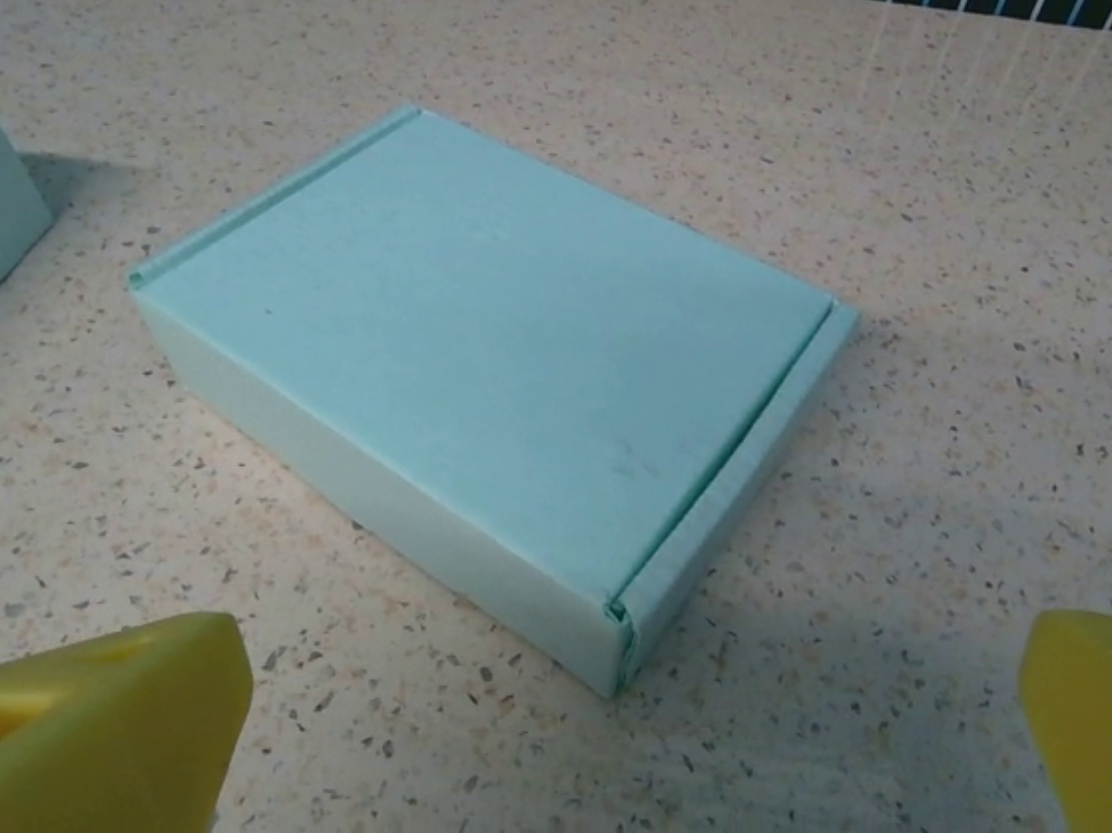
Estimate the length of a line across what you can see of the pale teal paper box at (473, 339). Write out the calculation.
True size ≈ 10.8 cm
Endpoints: (352, 518), (580, 182)
Size in pixels = √((580 − 352)² + (518 − 182)²) = 406 px
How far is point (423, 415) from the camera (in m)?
0.17
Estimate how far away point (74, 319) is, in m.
0.24
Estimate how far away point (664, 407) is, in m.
0.17
